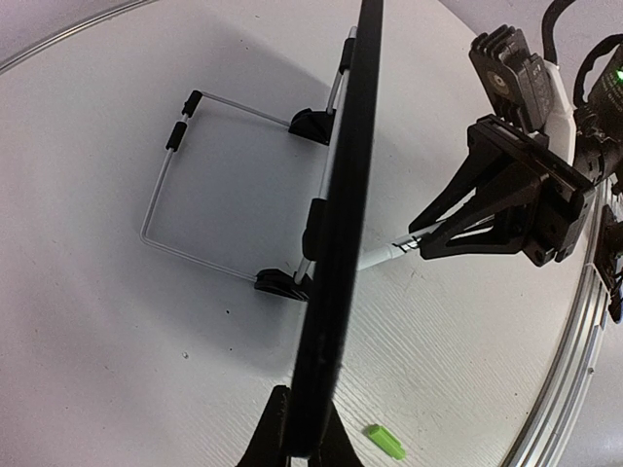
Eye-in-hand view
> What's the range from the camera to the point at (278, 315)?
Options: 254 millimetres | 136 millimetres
254 millimetres
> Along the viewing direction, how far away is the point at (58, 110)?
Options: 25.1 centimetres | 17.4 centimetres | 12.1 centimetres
25.1 centimetres
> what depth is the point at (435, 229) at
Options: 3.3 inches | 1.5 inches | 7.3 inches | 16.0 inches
7.3 inches
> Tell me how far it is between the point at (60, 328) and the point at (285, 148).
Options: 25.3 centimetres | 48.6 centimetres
25.3 centimetres
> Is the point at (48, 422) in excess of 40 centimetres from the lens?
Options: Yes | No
No
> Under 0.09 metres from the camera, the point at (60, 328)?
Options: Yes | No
No
